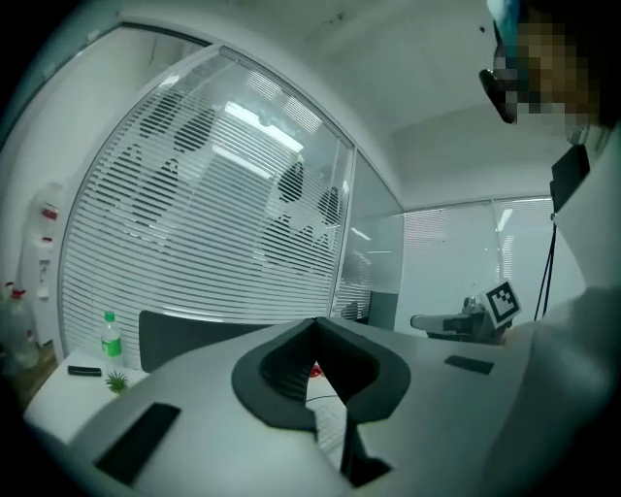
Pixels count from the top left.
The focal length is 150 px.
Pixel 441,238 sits 141.0 centimeters from the camera.
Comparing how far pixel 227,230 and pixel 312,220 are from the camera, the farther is pixel 312,220.
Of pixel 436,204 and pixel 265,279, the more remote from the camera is pixel 436,204.
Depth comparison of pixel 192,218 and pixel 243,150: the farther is pixel 243,150.
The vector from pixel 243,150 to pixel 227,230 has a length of 37.4 centimeters.
